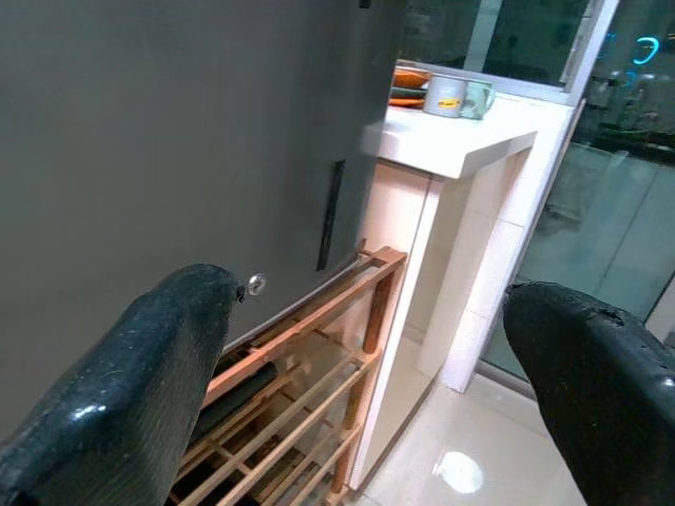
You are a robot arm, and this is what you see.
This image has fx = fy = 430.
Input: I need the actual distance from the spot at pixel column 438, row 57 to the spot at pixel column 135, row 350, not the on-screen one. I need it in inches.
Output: Best guess: 45.7 inches.
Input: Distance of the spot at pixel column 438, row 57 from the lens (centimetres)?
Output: 107.7 centimetres.
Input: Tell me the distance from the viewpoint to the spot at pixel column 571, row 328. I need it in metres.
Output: Estimated at 0.076 metres.
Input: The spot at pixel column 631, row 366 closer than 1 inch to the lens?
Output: No.
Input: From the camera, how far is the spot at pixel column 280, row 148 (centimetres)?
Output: It's roughly 31.3 centimetres from the lens.
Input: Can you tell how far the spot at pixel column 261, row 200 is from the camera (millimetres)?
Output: It's roughly 316 millimetres from the lens.
